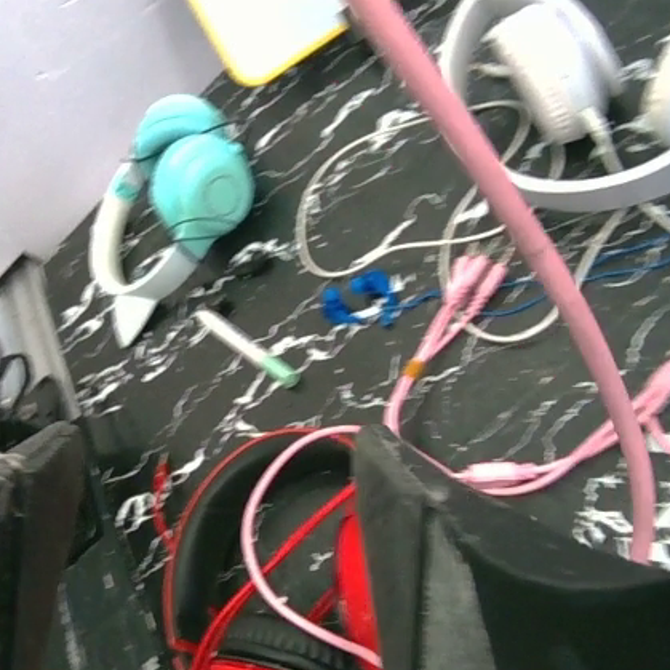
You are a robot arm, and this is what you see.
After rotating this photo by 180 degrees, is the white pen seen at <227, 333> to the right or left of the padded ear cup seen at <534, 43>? Right.
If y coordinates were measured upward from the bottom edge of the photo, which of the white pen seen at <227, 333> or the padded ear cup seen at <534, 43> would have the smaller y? The white pen.
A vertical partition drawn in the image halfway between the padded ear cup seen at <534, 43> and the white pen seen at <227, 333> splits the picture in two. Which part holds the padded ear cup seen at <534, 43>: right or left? Right.
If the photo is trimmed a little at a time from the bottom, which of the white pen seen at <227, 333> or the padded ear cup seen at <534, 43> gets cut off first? The white pen.
